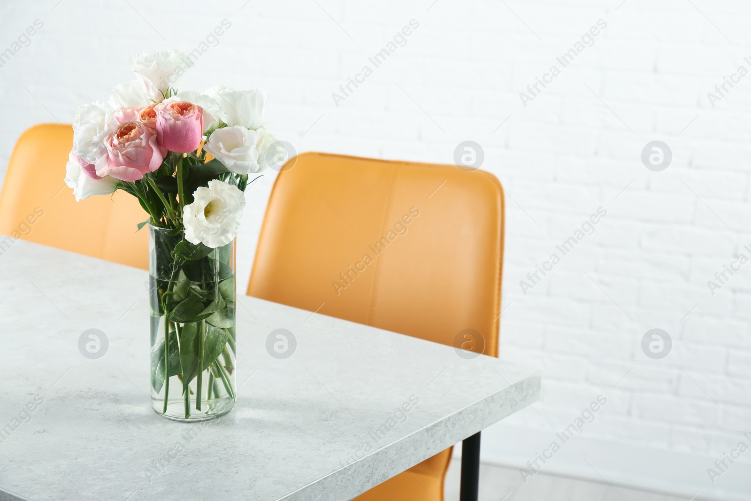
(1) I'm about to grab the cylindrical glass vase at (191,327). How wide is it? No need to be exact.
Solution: Maybe 0.1 m.
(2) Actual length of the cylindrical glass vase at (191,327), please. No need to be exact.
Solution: I make the cylindrical glass vase at (191,327) about 0.2 m.
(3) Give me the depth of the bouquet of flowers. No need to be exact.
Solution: The bouquet of flowers sits about 1.4 m away.
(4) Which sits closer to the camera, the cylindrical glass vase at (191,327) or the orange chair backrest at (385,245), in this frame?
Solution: The cylindrical glass vase is closest.
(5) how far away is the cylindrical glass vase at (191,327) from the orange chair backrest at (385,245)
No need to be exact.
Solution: ~0.7 m
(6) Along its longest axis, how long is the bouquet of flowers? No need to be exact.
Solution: I'd say 0.4 m.
